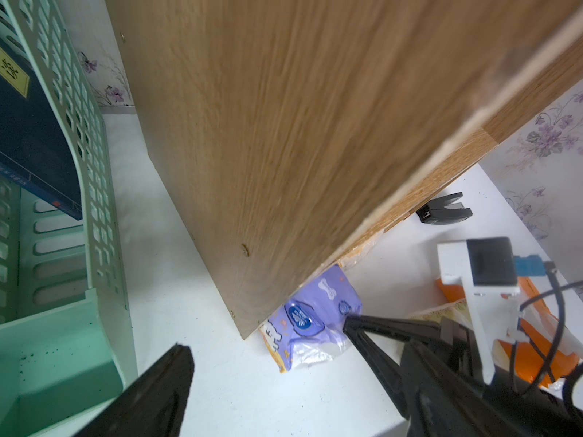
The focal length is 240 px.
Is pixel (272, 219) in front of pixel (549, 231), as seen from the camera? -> yep
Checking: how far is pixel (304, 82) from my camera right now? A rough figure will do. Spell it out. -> two inches
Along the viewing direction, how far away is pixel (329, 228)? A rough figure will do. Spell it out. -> three inches
